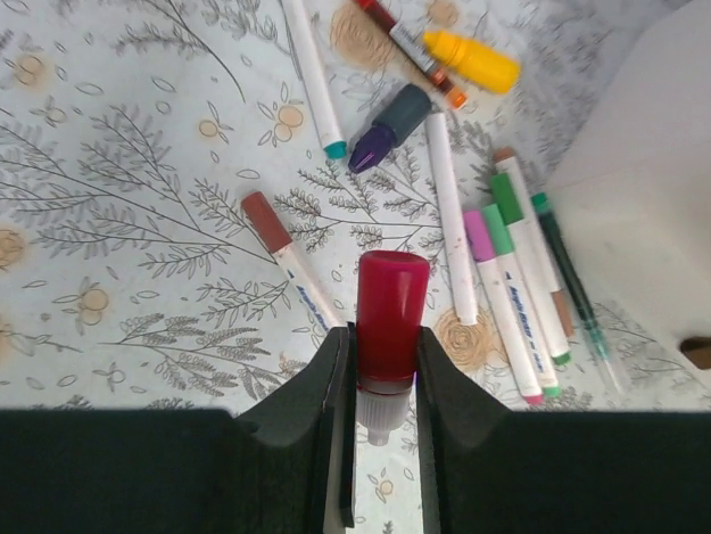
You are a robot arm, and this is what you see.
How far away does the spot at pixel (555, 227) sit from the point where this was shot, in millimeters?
Roughly 289 millimeters.
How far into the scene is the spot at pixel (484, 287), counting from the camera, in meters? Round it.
Roughly 0.29 meters.
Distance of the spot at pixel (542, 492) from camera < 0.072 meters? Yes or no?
Yes.
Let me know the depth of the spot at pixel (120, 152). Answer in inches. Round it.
Roughly 9 inches.
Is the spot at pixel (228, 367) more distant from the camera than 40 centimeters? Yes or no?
No.
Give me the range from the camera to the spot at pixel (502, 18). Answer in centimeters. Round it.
Roughly 31 centimeters.
